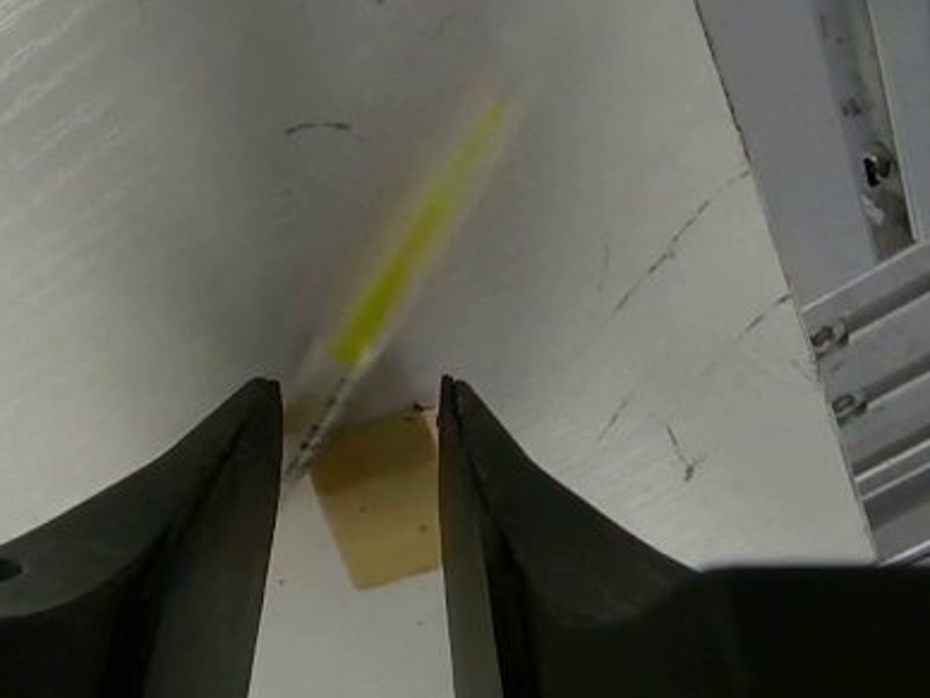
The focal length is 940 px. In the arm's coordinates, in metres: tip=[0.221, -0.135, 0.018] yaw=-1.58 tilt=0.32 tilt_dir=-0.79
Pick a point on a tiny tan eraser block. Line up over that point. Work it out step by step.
Tiny tan eraser block: pixel (375, 466)
Going straight down, the gripper lands at: (348, 364)
Error right in the image ~ 0.003 m
Error up in the image ~ -0.018 m
Image right, in the arm's axes = (cos(yaw), sin(yaw)) = (cos(-1.58), sin(-1.58)) = (-0.009, -1.000)
Image up, in the arm's axes = (-sin(yaw), cos(yaw)) = (1.000, -0.009)
Move = error right * image right + error up * image up = 0.003 * (-0.009, -1.000) + (-0.018) * (1.000, -0.009) = (-0.018, -0.003) m
Goal = tip + move = (0.221, -0.135) + (-0.018, -0.003) = (0.203, -0.138) m
Distance to move = sqrt((-0.018)**2 + (-0.003)**2) = 0.018 m
Lined up before moving (within 0.02 m)? 0.018 < 0.02, so yes
